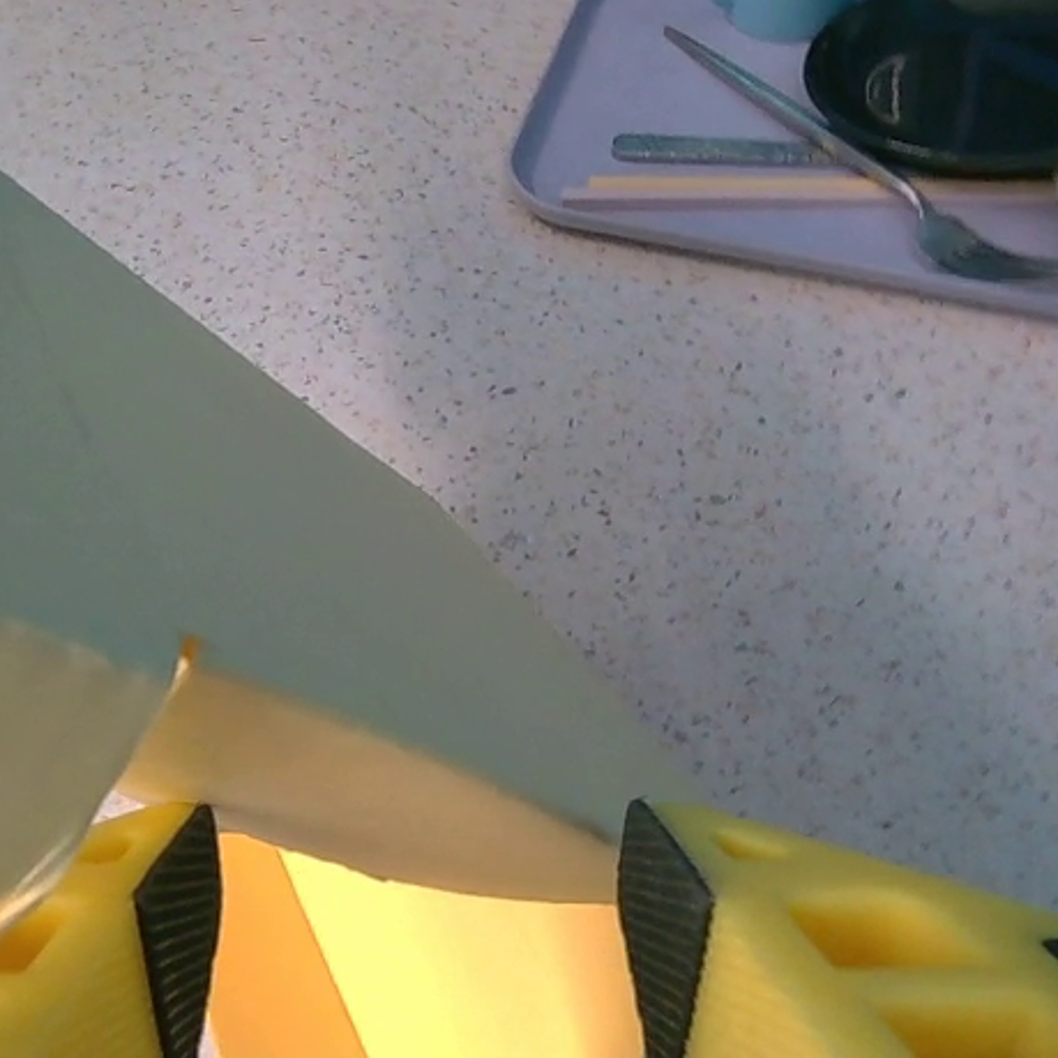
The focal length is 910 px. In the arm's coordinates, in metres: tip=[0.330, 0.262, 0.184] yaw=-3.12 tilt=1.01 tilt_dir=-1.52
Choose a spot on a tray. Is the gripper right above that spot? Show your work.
Tray: pixel (616, 77)
Where the gripper would land: (422, 860)
Error right in the image ≈ 0.090 m
Error up in the image ≈ 0.381 m
Image right, in the arm's axes = (cos(yaw), sin(yaw)) = (cos(-3.12), sin(-3.12)) = (-1.000, -0.022)
Image up, in the arm's axes = (-sin(yaw), cos(yaw)) = (0.022, -1.000)
Move = error right · image right + error up · image up = 0.090 · (-1.000, -0.022) + 0.381 · (0.022, -1.000) = (-0.082, -0.383) m
Goal = tip + move = (0.330, 0.262) + (-0.082, -0.383) = (0.248, -0.121) m
Distance to move = √((-0.082)² + (-0.383)²) = 0.392 m
Lined up (within 0.02 m)? 0.392 ≥ 0.02, so no
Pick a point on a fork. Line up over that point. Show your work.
Fork: pixel (943, 238)
Where the gripper would land: (422, 860)
Error right in the image ≈ 0.201 m
Error up in the image ≈ 0.256 m
Image right, in the arm's axes = (cos(yaw), sin(yaw)) = (cos(-3.12), sin(-3.12)) = (-1.000, -0.022)
Image up, in the arm's axes = (-sin(yaw), cos(yaw)) = (0.022, -1.000)
Move = error right · image right + error up · image up = 0.201 · (-1.000, -0.022) + 0.256 · (0.022, -1.000) = (-0.195, -0.260) m
Goal = tip + move = (0.330, 0.262) + (-0.195, -0.260) = (0.135, 0.002) m
Distance to move = √((-0.195)² + (-0.260)²) = 0.325 m
Lined up already (within 0.02 m)? 0.325 ≥ 0.02, so no
